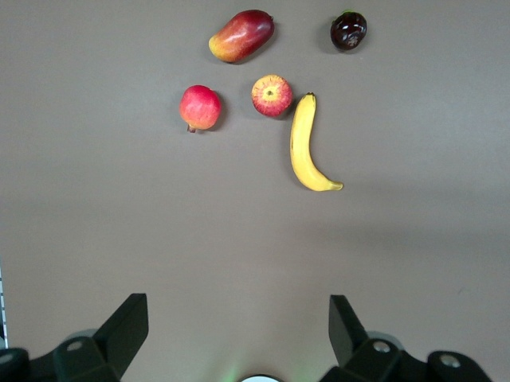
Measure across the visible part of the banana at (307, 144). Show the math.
Real span: about 16.4 cm
Edge pixels: (296, 108), (322, 191)
Apparent span = sqrt((322 - 296)^2 + (191 - 108)^2) = 87 px
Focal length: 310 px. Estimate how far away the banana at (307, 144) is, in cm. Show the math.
Depth = focal length * real span / apparent span = 310 * 16.4 / 87 = 58.4 cm
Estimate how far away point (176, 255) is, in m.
0.682
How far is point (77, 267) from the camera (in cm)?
71.5
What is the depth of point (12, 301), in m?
0.750
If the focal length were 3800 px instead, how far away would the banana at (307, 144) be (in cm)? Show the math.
Depth = focal length * real span / apparent span = 3800 * 16.4 / 87 = 716.3 cm
